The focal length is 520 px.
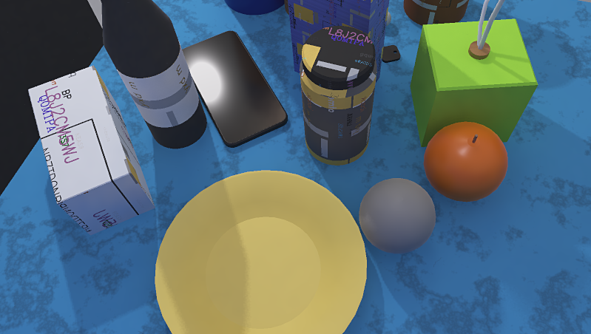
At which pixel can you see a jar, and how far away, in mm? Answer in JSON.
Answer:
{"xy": [337, 93], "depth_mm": 421}

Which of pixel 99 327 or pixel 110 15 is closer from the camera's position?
pixel 110 15

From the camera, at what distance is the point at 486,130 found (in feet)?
1.508

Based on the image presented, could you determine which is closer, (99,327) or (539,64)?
(99,327)

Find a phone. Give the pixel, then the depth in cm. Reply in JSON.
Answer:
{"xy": [234, 89], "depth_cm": 57.0}

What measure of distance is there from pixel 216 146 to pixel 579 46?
0.421m

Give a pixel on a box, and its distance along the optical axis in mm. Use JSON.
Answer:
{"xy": [89, 151], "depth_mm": 464}

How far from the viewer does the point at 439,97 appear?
0.456 meters

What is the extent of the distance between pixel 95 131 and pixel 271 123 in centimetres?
17.4

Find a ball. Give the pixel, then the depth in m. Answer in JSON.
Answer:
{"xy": [397, 216], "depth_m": 0.424}

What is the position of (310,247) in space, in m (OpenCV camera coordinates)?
(0.014, 0.074, 0.478)

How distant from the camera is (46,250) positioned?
0.497 m

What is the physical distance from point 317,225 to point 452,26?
224 mm

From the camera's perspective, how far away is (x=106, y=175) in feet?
1.477

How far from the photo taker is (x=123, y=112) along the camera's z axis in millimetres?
574

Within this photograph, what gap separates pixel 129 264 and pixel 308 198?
7.00 inches

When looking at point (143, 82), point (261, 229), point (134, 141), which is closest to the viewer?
point (143, 82)

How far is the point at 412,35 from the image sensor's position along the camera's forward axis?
605 mm

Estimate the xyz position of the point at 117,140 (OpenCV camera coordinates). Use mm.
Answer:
(-160, -24, 468)

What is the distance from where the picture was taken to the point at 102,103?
1.608 ft

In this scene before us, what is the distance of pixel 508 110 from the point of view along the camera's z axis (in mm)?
476
